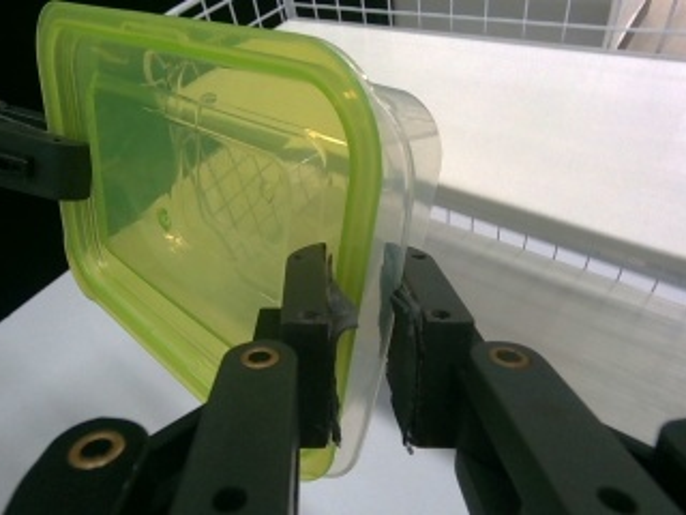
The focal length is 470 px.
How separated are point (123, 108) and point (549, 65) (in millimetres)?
240

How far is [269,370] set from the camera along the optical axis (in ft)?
0.212

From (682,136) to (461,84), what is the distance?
115 millimetres

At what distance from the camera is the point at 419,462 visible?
0.334m

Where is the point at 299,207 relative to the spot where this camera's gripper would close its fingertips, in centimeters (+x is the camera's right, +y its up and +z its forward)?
(-1.8, 2.4, 4.7)

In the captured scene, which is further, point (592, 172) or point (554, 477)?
point (592, 172)

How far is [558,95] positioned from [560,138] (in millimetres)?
40

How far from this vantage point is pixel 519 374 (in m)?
0.067

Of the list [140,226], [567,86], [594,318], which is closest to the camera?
[140,226]

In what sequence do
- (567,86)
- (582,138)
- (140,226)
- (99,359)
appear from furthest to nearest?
(99,359) > (567,86) > (582,138) > (140,226)

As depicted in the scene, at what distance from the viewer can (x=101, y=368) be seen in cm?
43.4

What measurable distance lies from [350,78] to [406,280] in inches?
1.57

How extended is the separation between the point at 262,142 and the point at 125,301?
96 mm

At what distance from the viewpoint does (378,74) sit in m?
0.311

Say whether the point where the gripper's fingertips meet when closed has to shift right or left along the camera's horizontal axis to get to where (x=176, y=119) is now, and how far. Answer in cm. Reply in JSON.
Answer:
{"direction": "left", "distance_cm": 6.4}

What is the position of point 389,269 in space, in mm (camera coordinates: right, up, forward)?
(9, -2, 97)

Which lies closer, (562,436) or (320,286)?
(562,436)

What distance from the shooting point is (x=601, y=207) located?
0.198 metres

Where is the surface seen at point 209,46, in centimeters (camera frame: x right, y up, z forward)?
(-3.5, 5.5, 12.0)

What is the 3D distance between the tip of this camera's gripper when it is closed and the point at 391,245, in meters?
0.021

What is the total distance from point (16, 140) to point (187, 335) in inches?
3.90

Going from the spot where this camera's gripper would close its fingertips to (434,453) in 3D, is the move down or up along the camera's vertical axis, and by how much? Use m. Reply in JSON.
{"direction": "down", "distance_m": 0.134}

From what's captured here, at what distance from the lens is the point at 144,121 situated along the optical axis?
176mm

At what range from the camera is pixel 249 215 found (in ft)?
0.561

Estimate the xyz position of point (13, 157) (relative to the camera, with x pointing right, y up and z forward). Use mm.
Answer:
(-123, 37, 167)

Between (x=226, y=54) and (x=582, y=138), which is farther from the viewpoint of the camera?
(x=582, y=138)

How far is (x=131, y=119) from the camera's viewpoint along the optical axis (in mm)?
178
